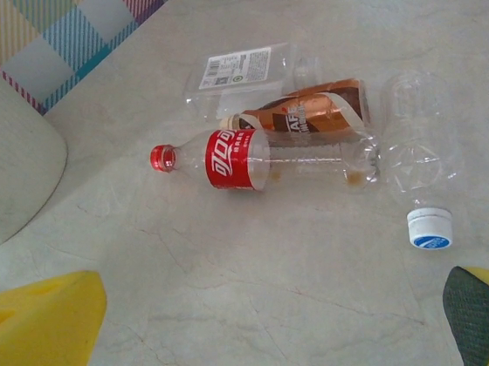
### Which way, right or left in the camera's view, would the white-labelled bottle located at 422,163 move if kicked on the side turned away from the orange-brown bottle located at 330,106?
left

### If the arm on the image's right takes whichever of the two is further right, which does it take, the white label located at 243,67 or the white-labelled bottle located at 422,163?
the white-labelled bottle

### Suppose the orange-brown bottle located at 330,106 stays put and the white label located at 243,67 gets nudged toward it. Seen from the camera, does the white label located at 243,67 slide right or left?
right

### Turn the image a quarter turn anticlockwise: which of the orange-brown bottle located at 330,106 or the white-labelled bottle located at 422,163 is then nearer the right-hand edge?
the white-labelled bottle

